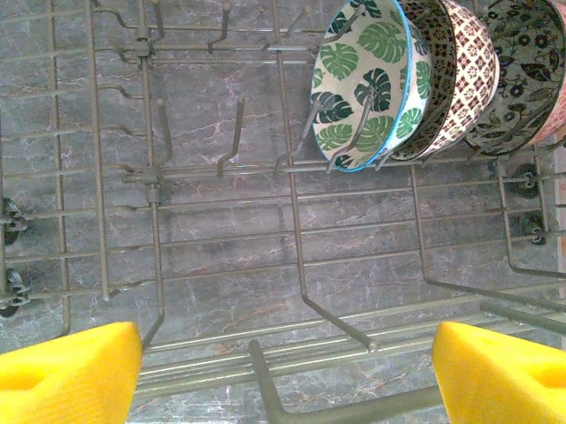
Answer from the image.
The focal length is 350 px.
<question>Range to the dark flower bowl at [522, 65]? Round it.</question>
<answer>29 cm</answer>
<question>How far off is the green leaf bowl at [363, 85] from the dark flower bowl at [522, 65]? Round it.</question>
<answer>14 cm</answer>
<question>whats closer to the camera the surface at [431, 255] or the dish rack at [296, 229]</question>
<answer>The dish rack at [296, 229]</answer>
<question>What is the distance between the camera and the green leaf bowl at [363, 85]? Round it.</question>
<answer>30 cm</answer>
